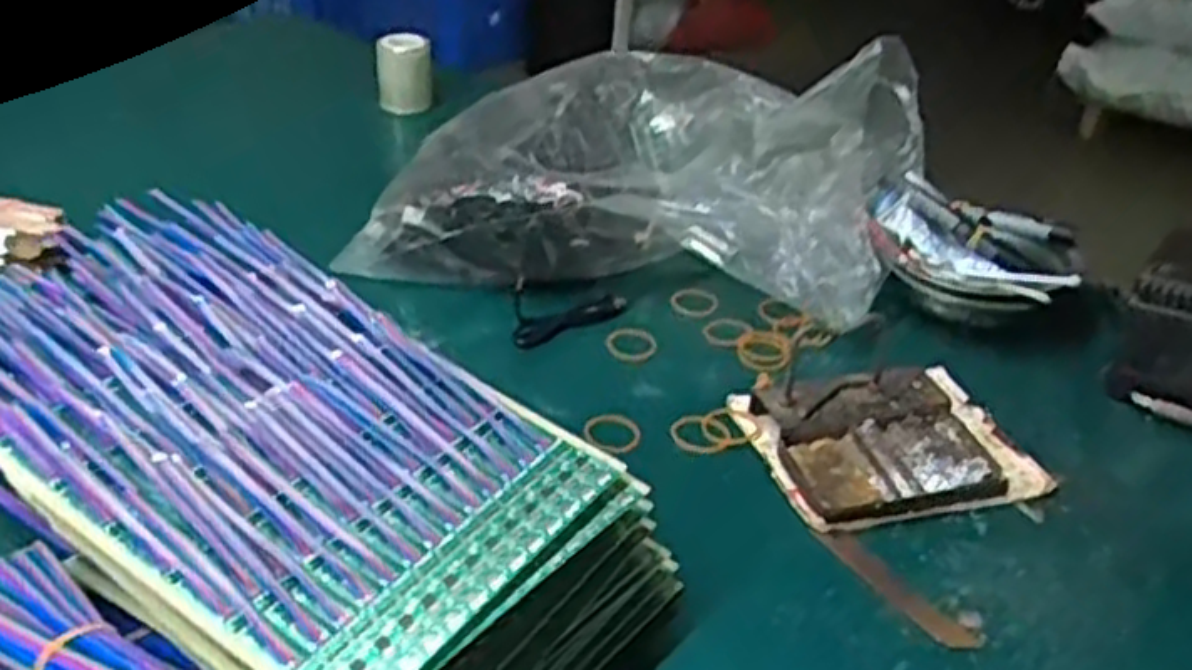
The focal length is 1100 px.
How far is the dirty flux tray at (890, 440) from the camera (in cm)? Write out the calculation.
Edges: (726, 401), (1057, 486)
Actual size ≈ 19.4 cm
Size in the image = √((1057 − 726)² + (486 − 401)²) = 342 px
Distance = focal length × actual size / size in the image = 1100 × 19.4 / 342 = 62.4 cm
